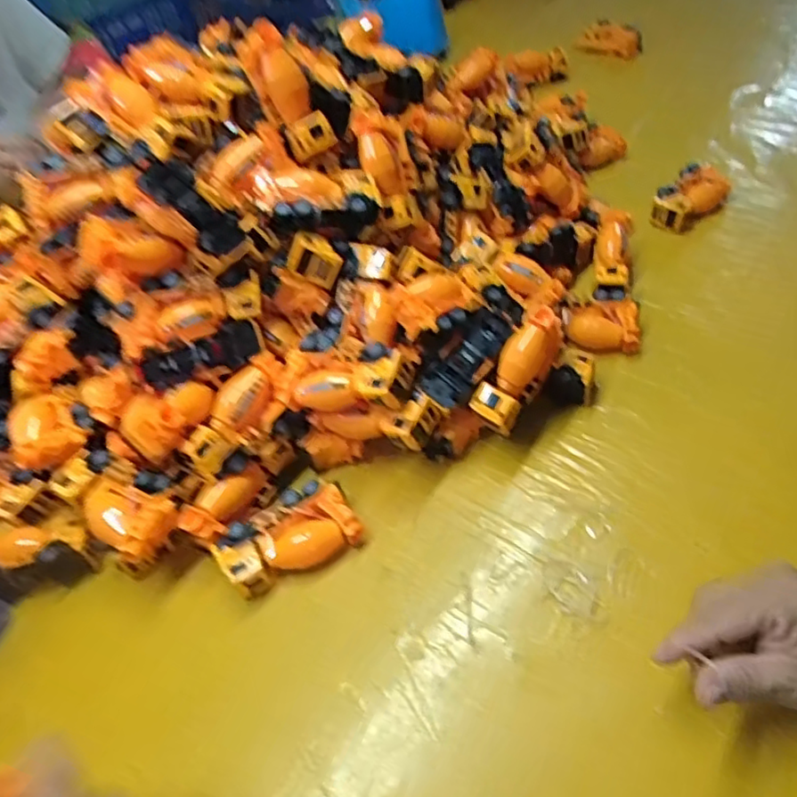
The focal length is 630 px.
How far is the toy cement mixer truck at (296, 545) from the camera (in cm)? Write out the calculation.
Endpoints: (224, 576), (348, 502)
Physical size: about 11.3 cm
Size in pixels = sqrt((348 - 224)^2 + (576 - 502)^2) = 144 px
Distance from the camera = focal length * physical size / size in pixels = 630 * 11.3 / 144 = 49.4 cm
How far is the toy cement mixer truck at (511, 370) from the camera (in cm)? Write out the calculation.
Endpoints: (557, 314), (483, 422)
Physical size: about 10.9 cm
Size in pixels = sqrt((557 - 483)^2 + (422 - 314)^2) = 131 px
Distance from the camera = focal length * physical size / size in pixels = 630 * 10.9 / 131 = 52.4 cm
